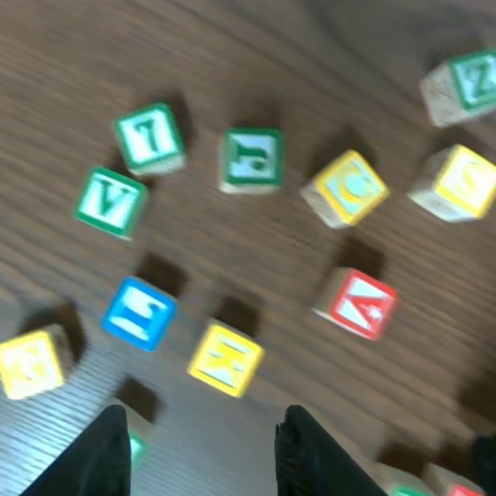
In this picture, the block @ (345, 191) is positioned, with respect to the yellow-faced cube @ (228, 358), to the right.
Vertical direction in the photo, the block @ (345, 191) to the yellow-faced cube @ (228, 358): down.
